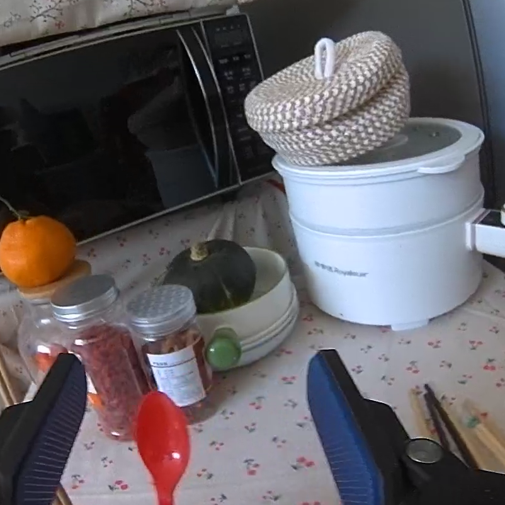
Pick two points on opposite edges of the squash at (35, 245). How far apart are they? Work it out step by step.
Actual size ≈ 7.0 cm
Edges: (32, 217), (40, 285)
Size in the image = sqrt((40 - 32)^2 + (285 - 217)^2) = 68 px
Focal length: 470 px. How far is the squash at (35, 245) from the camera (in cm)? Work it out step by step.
Distance = focal length * actual size / size in the image = 470 * 7.0 / 68 = 48.4 cm
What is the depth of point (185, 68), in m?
0.604
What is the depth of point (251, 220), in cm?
73.6
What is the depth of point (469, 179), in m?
0.397
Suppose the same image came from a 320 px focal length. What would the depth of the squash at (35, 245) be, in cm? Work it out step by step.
Distance = focal length * actual size / size in the image = 320 * 7.0 / 68 = 32.9 cm
